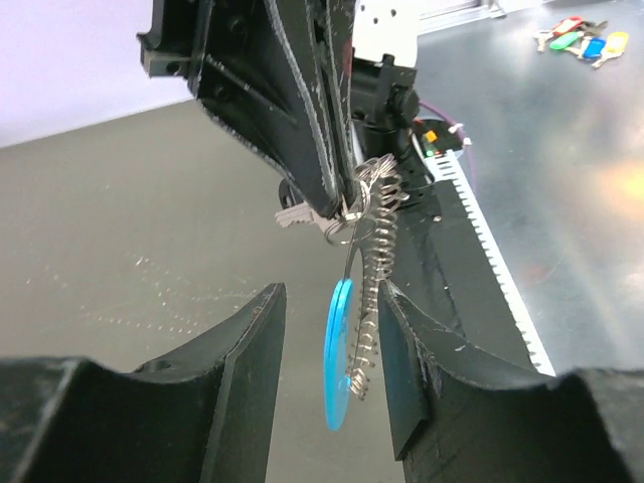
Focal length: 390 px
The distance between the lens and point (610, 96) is 53.1 centimeters.
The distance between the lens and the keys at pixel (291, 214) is 18.6 centimeters.
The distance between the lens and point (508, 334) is 38.8 centimeters.
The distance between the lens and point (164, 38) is 16.1 centimeters.
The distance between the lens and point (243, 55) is 16.3 centimeters.
